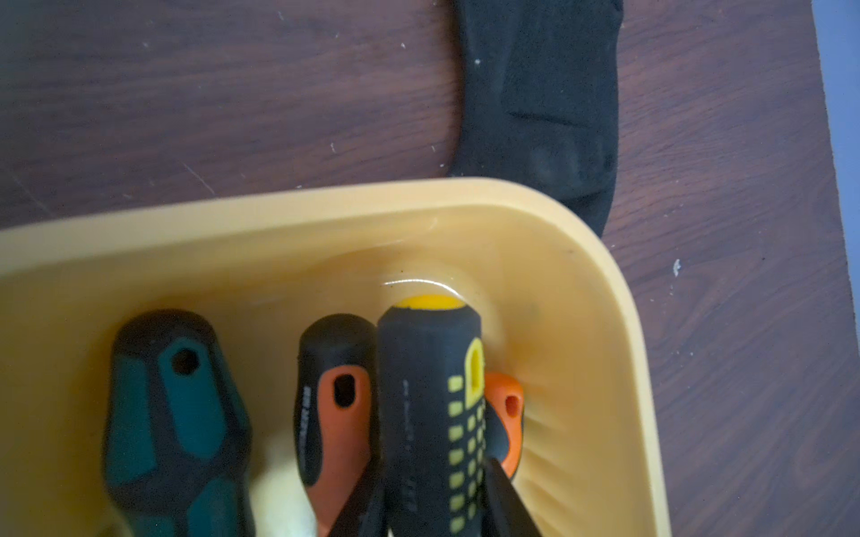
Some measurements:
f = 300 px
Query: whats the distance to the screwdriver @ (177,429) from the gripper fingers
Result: about 6.9 centimetres
